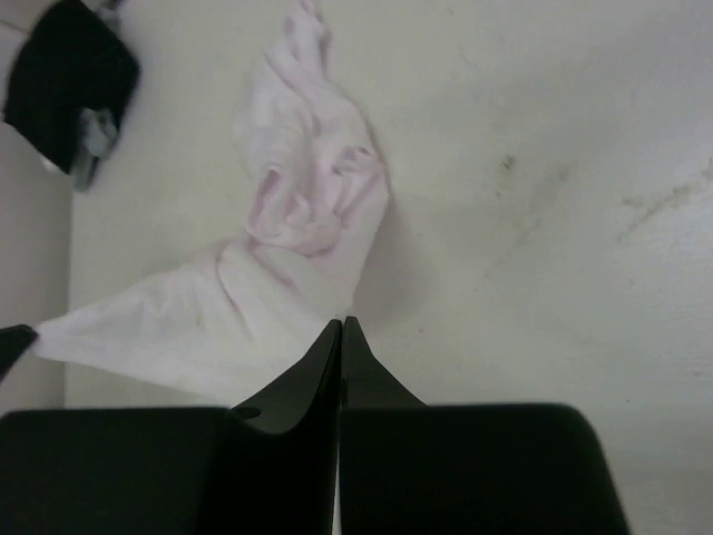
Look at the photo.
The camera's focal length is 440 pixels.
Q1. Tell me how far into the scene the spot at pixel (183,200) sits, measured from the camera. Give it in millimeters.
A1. 493

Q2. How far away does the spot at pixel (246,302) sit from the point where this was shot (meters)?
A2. 0.273

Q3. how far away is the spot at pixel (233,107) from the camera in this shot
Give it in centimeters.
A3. 44.6

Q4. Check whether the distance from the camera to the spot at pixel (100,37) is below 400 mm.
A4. no

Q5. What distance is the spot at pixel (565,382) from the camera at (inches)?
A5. 9.1

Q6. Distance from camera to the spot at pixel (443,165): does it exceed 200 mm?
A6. yes

